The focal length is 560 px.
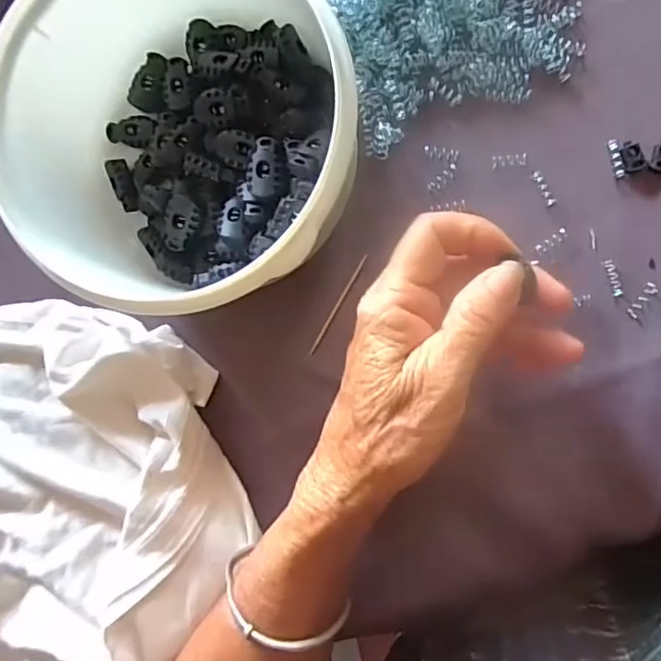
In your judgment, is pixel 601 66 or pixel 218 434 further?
pixel 218 434

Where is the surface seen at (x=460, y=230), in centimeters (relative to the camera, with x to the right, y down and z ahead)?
(5.4, -4.1, 22.4)

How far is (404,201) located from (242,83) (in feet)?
0.319

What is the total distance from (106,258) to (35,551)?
152 millimetres

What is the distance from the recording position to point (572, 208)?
10.57 inches

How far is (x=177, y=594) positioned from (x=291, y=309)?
0.151 metres

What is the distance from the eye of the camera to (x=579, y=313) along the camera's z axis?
26.9 cm

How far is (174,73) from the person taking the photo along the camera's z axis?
29.4 cm

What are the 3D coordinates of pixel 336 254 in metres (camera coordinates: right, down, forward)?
(0.004, -0.040, 0.290)

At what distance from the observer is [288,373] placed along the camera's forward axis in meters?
0.309

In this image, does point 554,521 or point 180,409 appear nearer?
point 554,521

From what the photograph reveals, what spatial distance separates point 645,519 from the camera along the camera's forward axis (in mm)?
260

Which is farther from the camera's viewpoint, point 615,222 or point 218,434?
point 218,434

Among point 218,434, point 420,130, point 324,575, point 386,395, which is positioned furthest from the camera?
point 218,434

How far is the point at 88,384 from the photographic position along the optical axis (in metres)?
0.295

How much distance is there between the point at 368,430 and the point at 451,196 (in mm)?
136

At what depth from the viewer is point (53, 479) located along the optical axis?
0.306 m

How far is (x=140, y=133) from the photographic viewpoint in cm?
31.0

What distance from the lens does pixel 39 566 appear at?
307 millimetres

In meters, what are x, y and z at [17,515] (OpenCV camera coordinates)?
(-0.156, 0.092, 0.308)

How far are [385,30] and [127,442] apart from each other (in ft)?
0.811

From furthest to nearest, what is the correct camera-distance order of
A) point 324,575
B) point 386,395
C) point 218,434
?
point 218,434 > point 324,575 > point 386,395

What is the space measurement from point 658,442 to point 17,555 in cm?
32.6
